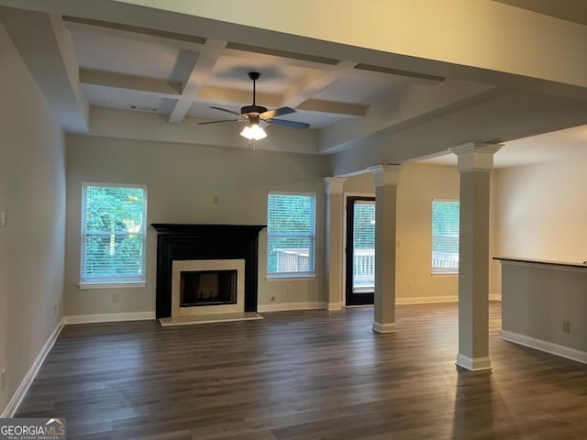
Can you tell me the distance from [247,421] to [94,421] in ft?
3.63

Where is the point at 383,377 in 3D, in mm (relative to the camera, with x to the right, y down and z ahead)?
(865, 1507, 4129)

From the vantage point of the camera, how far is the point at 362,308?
771cm

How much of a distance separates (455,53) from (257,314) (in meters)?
5.30

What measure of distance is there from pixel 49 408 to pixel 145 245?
11.2 feet

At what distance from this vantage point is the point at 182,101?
16.9ft

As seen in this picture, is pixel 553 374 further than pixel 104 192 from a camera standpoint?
No

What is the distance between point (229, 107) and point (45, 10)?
3.70 m

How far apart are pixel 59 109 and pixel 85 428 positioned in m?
3.35

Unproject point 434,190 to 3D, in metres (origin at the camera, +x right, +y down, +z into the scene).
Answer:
(2.78, -0.59, 8.52)

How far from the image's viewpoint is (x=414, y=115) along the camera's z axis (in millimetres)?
4785

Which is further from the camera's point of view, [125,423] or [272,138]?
[272,138]

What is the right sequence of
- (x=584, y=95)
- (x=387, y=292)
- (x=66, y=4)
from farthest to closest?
1. (x=387, y=292)
2. (x=584, y=95)
3. (x=66, y=4)

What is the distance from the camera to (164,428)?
3.04 metres

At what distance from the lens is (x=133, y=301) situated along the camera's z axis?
6461mm

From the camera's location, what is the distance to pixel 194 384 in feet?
12.7

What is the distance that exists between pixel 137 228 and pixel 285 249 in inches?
96.7

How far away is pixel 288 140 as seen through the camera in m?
7.11

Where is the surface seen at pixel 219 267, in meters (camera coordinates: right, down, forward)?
(-1.18, 0.76, 6.89)

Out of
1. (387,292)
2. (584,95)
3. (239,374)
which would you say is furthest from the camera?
(387,292)

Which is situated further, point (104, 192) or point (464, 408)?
point (104, 192)

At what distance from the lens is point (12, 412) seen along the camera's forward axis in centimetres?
314

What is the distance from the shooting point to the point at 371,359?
15.4 feet
